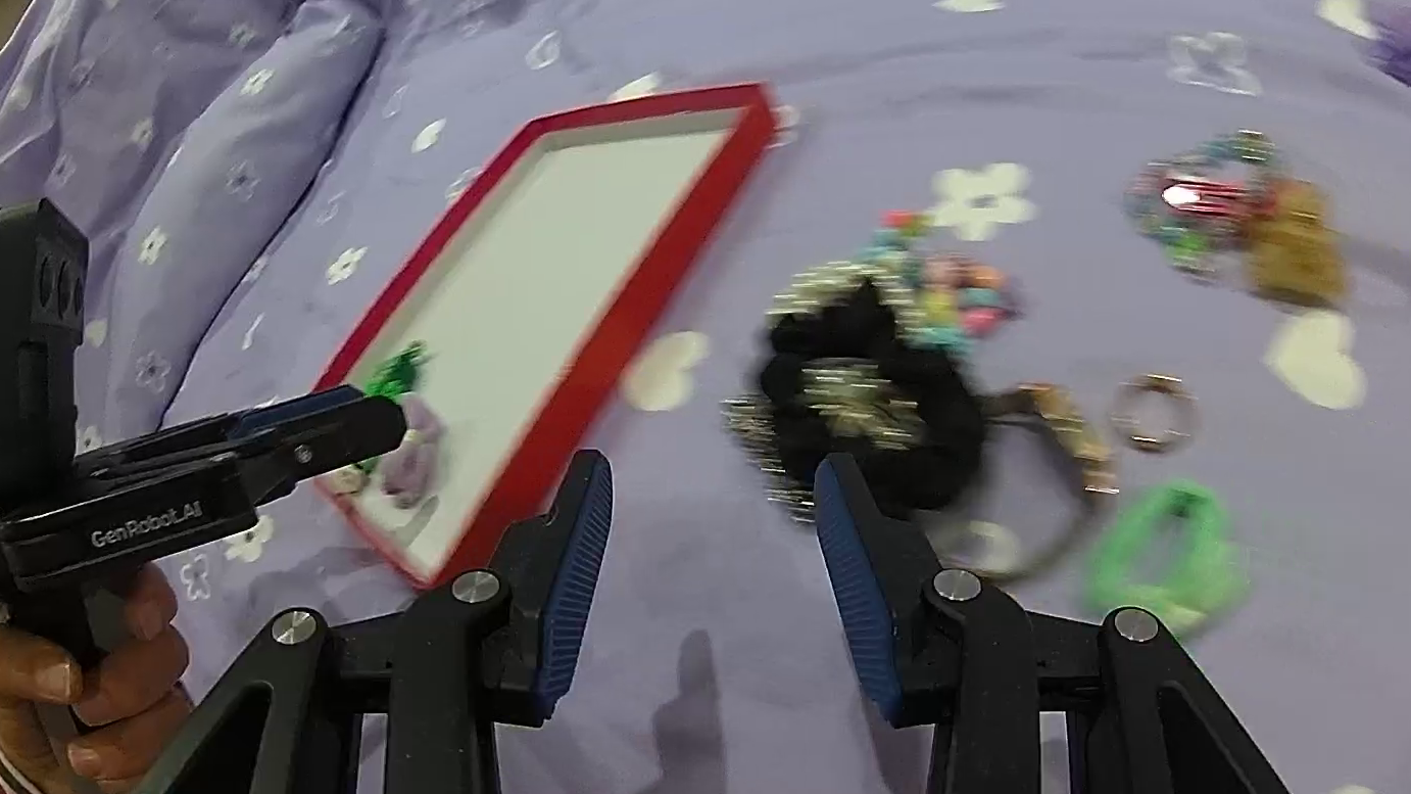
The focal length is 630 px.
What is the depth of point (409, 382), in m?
0.334
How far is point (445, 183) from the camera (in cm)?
48.5
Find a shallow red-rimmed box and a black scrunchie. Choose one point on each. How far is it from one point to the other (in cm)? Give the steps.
Shallow red-rimmed box: pixel (585, 224), depth ~ 36.5 cm
Black scrunchie: pixel (931, 472), depth ~ 15.0 cm
Difference across the image ~ 15.6 cm
Depth difference = 36.5 - 15.0 = 21.5 cm
Total distance = sqrt(difference across the image**2 + depth difference**2) = sqrt(15.6**2 + 21.5**2) = 26.6 cm
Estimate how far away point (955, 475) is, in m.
0.147
